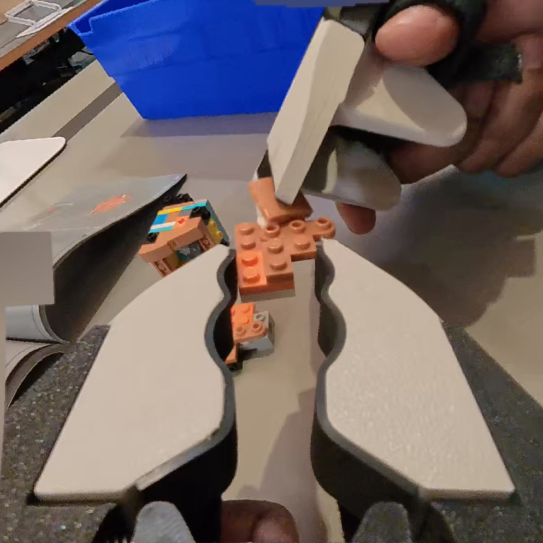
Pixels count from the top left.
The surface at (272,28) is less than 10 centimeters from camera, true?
No.
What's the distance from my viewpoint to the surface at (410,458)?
6.6 centimeters.
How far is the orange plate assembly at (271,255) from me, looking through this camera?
13.0 centimeters.
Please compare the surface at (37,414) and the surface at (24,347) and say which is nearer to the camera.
The surface at (37,414).
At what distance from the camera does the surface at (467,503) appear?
6.1 centimeters.
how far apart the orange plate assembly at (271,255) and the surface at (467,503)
8.3 centimeters.
